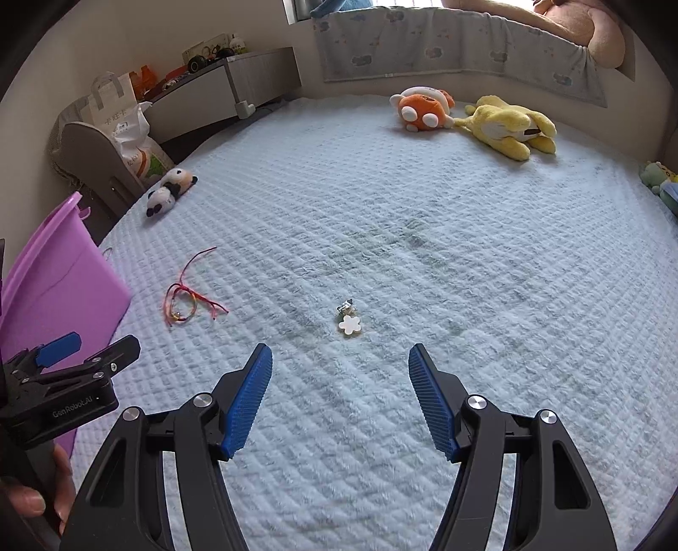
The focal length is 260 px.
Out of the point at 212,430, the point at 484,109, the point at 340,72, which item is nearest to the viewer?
the point at 212,430

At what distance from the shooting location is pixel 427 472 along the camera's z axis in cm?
14.5

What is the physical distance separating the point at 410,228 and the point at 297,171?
250 mm

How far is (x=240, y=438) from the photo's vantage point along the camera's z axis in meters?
0.073

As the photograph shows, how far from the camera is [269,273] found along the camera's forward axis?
286 mm

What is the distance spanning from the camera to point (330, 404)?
19.1 centimetres

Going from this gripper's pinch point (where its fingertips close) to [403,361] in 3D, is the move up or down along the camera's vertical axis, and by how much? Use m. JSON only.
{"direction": "down", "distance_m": 0.023}

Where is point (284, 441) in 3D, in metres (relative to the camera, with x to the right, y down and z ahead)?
(-0.043, 0.119, 0.176)

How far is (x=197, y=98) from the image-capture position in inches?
22.74

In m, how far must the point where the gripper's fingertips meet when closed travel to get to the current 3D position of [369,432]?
0.083

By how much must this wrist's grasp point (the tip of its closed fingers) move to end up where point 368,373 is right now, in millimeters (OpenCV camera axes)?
(22, 32, 73)

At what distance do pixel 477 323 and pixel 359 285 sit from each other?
0.395 feet

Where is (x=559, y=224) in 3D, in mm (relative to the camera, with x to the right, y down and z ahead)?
(322, -95, 272)

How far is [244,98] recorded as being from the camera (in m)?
0.595

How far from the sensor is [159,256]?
13.84 inches

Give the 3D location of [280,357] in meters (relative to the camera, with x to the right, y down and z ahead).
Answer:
(-0.053, 0.060, 0.224)

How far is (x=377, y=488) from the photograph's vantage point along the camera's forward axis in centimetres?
14.3

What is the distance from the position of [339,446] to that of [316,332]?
0.338ft

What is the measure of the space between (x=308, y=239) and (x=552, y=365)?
299 mm

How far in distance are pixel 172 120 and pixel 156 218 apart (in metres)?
0.555

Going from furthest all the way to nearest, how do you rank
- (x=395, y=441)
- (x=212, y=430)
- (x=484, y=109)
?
(x=484, y=109) > (x=395, y=441) > (x=212, y=430)

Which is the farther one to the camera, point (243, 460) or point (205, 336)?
point (205, 336)

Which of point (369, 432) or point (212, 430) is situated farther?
point (369, 432)

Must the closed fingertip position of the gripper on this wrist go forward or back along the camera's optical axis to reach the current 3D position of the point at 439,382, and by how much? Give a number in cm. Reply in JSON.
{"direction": "back", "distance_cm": 4.3}

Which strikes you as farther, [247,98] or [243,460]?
[247,98]

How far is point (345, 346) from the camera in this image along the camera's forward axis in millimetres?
221

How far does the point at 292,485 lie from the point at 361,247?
0.800 feet
